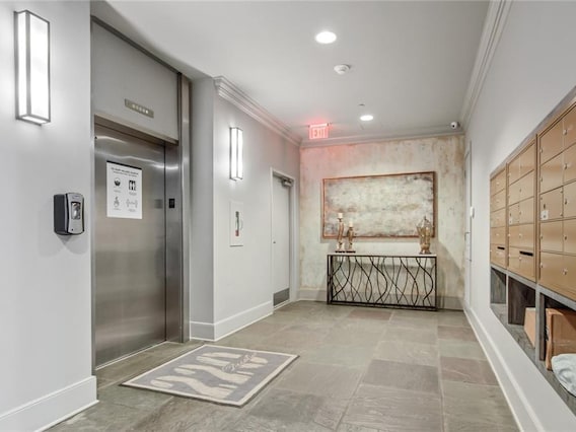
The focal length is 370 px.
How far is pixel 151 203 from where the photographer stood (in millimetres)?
3651

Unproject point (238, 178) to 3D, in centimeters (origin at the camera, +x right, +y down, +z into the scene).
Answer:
(-56, -43, 432)

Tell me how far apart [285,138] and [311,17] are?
305 cm

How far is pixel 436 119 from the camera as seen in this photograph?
514 centimetres

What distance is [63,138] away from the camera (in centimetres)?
232

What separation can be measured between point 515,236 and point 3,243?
9.13 ft

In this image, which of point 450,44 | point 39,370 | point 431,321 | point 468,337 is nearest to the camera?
point 39,370

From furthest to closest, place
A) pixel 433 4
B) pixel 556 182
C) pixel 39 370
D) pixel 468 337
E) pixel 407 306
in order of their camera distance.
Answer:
pixel 407 306 > pixel 468 337 > pixel 433 4 > pixel 39 370 > pixel 556 182

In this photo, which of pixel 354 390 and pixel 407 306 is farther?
pixel 407 306

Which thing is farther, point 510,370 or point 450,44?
point 450,44

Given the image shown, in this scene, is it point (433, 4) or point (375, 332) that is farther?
point (375, 332)

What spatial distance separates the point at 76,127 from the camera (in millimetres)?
2415

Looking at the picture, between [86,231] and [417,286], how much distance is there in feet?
15.2

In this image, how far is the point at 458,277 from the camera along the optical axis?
5.41m

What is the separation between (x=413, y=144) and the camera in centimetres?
573

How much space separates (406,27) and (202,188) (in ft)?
7.91

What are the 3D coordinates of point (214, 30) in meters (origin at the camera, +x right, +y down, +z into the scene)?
(-0.58, -1.46, 2.97)

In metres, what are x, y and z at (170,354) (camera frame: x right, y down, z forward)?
(-1.06, 1.25, 3.41)

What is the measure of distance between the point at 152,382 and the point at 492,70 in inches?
143

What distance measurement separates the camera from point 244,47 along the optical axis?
127 inches

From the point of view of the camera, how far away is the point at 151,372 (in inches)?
116

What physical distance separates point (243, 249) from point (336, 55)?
2.38m

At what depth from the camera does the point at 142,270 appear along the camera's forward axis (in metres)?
3.53
